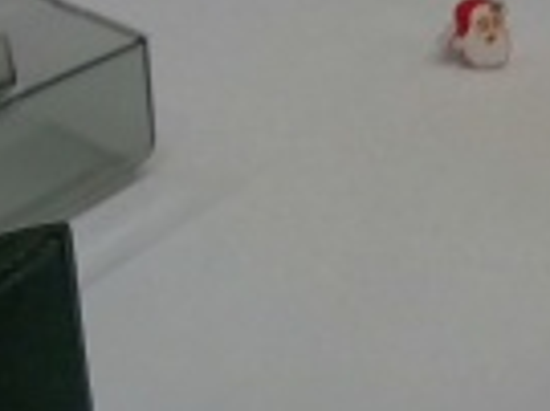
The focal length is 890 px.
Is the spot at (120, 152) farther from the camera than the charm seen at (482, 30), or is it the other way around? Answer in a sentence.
The charm seen at (482, 30) lies farther out.

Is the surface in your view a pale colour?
Yes, it's pale grey or white.

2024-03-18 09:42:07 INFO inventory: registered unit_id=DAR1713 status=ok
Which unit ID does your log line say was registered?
The log line says the registered unit ID was DAR1713.

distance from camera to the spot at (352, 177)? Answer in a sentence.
The depth is 0.272 metres.

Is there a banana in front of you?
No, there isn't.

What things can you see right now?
I can see a small Santa head figure, part of a clear see-through container, and a dark object at the edge, all against a pale surface.

